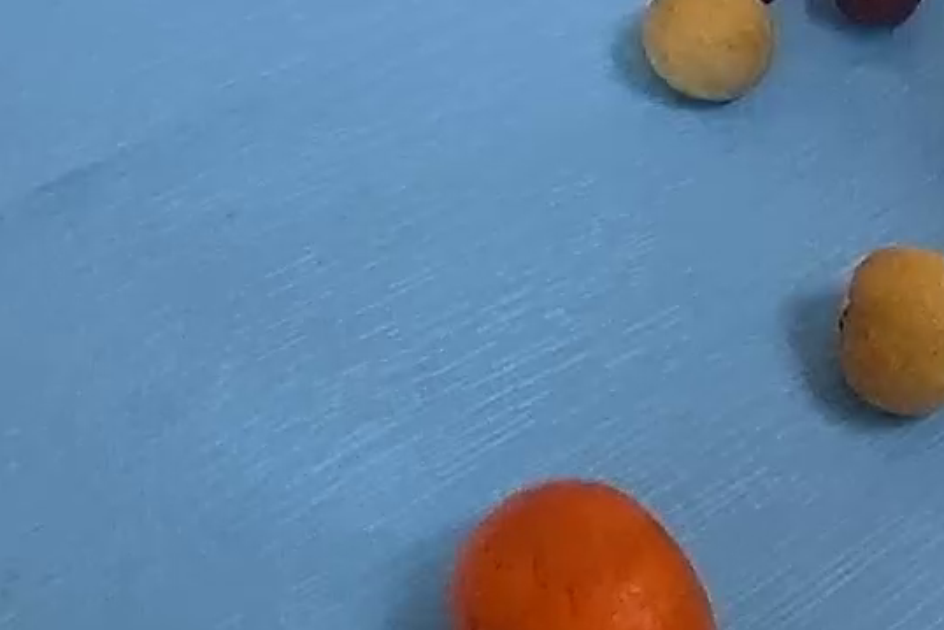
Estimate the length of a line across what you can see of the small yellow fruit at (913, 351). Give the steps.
True size ≈ 2.8 cm
Endpoints: (913, 248), (913, 416)
Size in the image = 416 - 248 = 168 px
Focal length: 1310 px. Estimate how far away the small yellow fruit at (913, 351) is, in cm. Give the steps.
Distance = focal length * true size / size in the image = 1310 * 2.8 / 168 = 21.8 cm
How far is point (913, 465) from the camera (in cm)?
20.9
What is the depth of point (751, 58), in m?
0.24
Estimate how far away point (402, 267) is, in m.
0.22
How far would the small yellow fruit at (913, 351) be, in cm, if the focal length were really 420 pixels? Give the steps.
Distance = focal length * true size / size in the image = 420 * 2.8 / 168 = 7.0 cm
